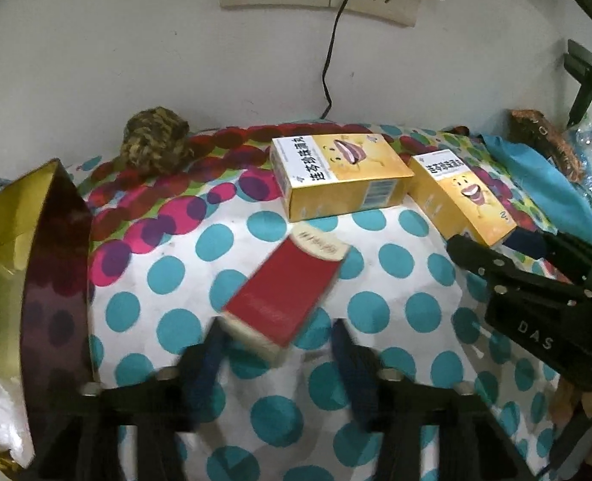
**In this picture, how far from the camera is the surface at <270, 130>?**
The surface at <270, 130> sits about 0.222 m away.

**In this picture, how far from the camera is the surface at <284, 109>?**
The surface at <284, 109> sits about 0.225 m away.

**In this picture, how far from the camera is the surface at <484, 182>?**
The surface at <484, 182> sits about 0.219 m away.

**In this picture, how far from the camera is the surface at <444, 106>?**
The surface at <444, 106> sits about 0.245 m away.

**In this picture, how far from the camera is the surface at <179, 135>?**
The surface at <179, 135> sits about 0.159 m away.

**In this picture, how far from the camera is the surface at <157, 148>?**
The surface at <157, 148> sits about 0.149 m away.

